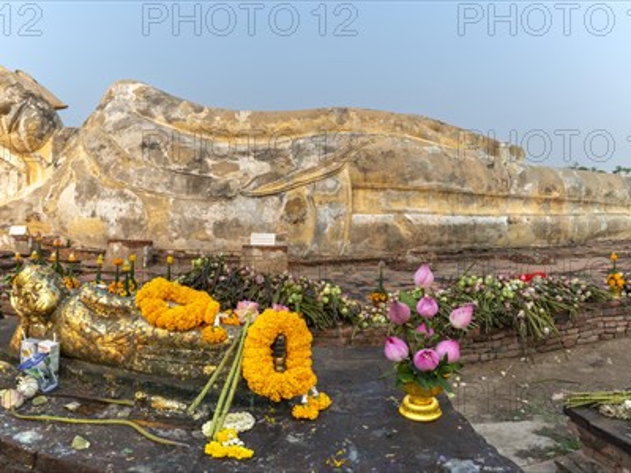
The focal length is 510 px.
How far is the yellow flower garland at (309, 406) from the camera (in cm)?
230.4
